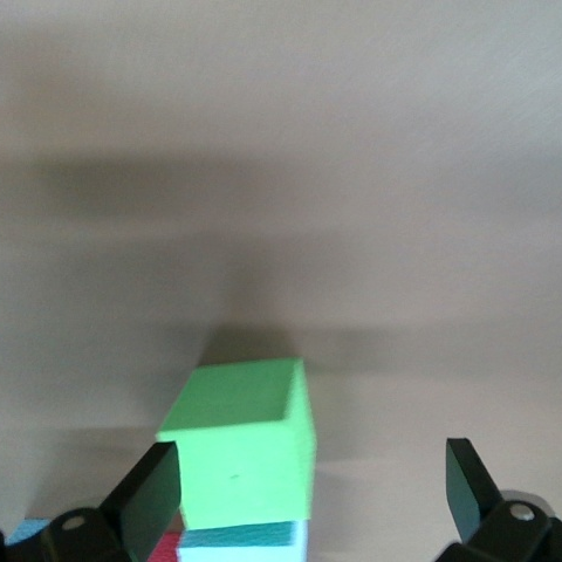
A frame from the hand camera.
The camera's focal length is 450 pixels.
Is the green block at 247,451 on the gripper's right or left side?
That's left.

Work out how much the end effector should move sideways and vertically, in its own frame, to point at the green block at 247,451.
The gripper should go 33 millimeters to the left and 23 millimeters down.

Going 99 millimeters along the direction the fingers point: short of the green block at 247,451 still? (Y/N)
N

